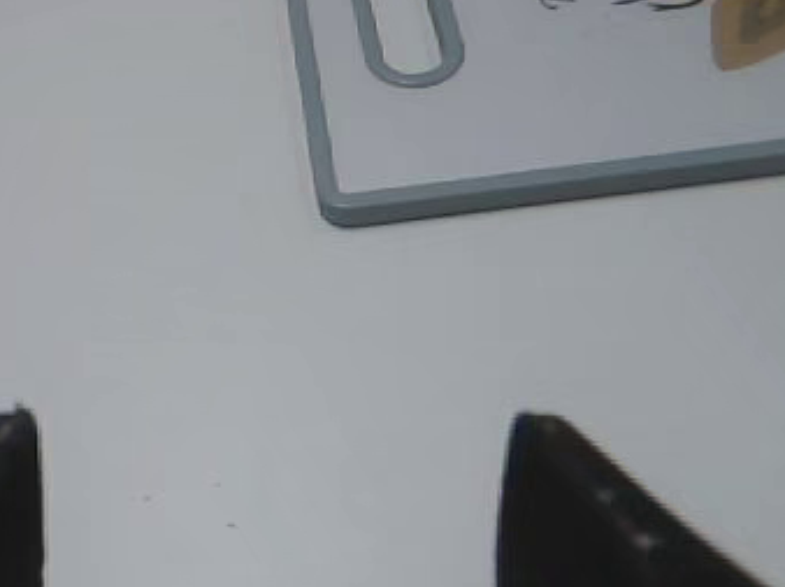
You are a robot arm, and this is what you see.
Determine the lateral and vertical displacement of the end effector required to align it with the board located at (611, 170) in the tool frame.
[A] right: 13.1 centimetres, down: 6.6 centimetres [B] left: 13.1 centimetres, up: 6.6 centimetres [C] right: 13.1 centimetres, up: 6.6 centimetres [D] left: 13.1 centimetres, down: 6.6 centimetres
A

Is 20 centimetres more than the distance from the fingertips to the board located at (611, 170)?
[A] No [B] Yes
A

